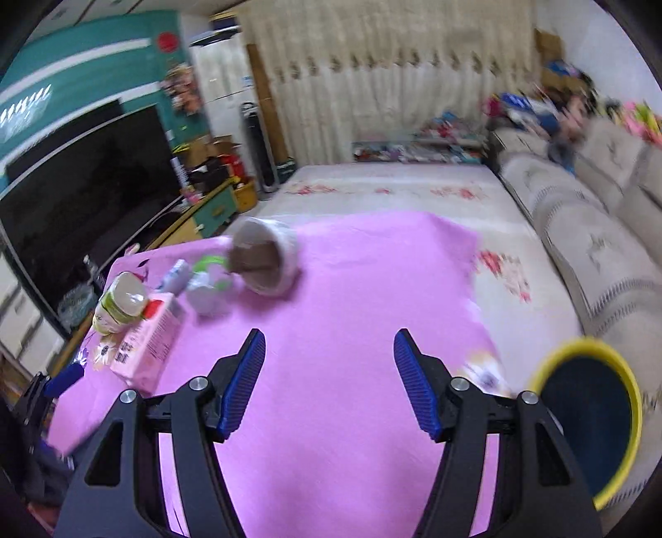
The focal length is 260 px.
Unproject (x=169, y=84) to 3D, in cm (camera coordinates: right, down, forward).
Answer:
(-140.6, -164.6, 144.6)

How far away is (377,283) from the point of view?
274mm

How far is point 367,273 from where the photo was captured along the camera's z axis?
286 mm

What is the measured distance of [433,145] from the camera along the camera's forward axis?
2002mm

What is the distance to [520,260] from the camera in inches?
36.90

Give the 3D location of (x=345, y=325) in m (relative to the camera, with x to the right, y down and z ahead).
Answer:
(0.016, 0.053, 0.245)

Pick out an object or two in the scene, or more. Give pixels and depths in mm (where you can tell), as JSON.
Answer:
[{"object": "carton", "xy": [145, 344], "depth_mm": 215}, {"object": "low floral mattress", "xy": [393, 190], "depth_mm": 1637}, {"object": "yellow-rimmed bin", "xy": [591, 418]}]

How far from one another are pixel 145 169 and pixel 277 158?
1407mm

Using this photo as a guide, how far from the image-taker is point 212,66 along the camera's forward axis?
159.1 cm

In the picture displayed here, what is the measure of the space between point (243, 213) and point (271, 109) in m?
1.197

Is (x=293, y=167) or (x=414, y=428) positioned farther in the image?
(x=293, y=167)

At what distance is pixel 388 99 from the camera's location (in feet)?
6.837

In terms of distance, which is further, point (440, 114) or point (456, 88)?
point (440, 114)

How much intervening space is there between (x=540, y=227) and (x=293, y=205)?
1548mm

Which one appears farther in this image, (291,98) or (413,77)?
(291,98)

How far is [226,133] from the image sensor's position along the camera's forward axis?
2.034m

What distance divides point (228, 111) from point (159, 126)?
2.469 feet

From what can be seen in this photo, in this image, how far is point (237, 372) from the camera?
8.2cm
